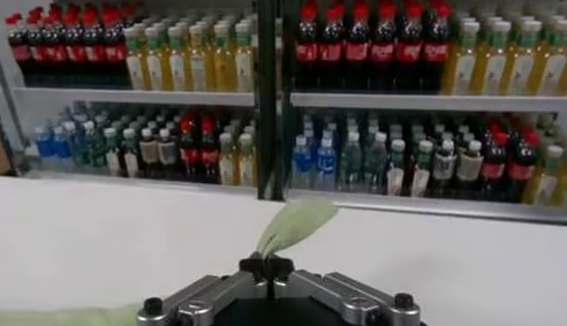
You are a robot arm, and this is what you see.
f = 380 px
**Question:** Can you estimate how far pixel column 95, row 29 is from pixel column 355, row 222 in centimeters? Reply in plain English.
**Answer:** The actual distance between pixel column 355, row 222 and pixel column 95, row 29 is close to 112.1 centimeters.

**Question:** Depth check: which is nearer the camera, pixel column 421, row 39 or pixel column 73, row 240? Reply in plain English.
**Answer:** Out of pixel column 421, row 39 and pixel column 73, row 240, closest to the camera is pixel column 73, row 240.

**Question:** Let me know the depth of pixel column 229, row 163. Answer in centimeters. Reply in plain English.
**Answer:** Along the camera's viewing axis, pixel column 229, row 163 is 129.1 centimeters out.

